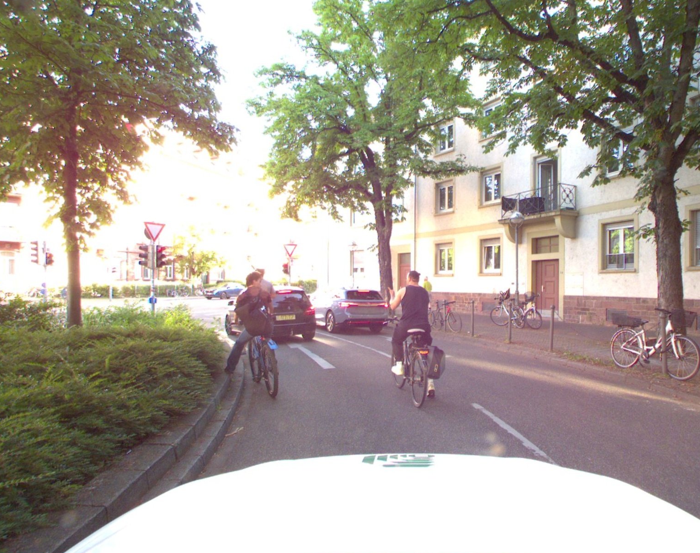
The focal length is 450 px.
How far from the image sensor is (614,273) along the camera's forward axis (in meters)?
13.7

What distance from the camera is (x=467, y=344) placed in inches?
458

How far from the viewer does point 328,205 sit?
23.8m

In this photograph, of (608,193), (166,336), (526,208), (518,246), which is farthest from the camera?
(518,246)

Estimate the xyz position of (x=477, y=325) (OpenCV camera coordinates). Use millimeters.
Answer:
(4517, 1682, 15116)

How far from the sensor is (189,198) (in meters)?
55.7

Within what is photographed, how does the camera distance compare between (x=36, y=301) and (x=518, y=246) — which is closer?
(x=36, y=301)

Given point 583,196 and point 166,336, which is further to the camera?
point 583,196

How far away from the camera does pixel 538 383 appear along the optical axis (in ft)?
22.3

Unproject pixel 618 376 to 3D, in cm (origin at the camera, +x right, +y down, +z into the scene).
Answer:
(455, 167, 707)

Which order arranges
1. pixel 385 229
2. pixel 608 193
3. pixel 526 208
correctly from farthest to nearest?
1. pixel 385 229
2. pixel 526 208
3. pixel 608 193

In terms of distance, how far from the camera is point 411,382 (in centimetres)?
582

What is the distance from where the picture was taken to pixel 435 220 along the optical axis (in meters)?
22.4

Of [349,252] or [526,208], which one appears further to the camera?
[349,252]

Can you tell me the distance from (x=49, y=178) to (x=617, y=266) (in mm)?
15990

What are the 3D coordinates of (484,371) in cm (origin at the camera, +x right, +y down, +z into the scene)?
(242, 166, 768)

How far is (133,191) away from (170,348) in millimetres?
6764

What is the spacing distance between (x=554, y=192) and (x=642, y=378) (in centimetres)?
1282

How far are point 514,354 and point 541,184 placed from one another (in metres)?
10.2

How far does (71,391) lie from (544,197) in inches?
698

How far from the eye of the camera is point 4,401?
328cm

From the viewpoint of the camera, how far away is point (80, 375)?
4.24 m

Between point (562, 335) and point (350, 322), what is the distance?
6.20m
